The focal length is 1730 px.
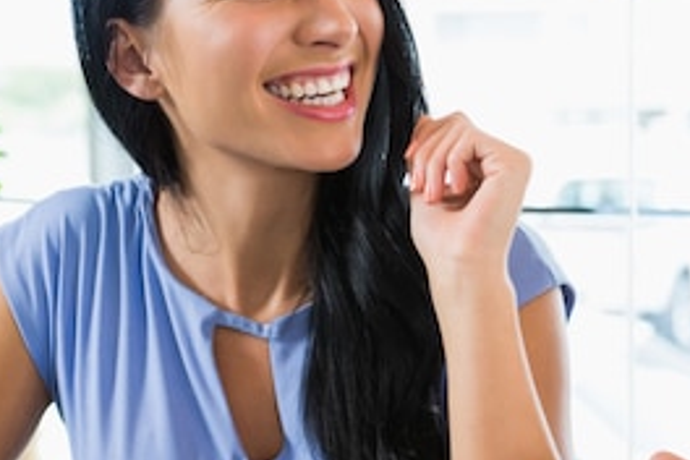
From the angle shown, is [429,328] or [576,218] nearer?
[429,328]

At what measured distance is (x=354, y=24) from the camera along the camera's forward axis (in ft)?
5.68

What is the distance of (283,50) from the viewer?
1.71 metres

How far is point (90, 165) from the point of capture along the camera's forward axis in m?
3.49

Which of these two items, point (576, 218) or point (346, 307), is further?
point (576, 218)

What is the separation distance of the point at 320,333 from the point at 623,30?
1.39 meters

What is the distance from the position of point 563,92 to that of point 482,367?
1.54m

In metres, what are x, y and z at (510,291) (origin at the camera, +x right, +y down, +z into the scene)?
(0.15, 0.06, 1.56)

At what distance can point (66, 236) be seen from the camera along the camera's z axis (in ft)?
5.99

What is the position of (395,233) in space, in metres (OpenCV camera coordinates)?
(0.05, 0.00, 1.77)

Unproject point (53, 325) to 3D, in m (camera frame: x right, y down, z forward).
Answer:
(-0.29, 0.10, 1.79)

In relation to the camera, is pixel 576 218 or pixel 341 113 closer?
pixel 341 113

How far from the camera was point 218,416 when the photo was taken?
170 centimetres

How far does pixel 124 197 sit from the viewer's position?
1895 millimetres

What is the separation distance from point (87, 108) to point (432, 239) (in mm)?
1981

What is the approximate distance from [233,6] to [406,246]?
295 mm

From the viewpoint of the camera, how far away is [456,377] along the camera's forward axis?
1532mm

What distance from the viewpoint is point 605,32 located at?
295cm

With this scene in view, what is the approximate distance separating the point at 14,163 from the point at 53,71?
0.20 metres

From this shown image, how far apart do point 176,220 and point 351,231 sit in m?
0.20

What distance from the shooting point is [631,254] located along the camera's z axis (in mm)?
2962
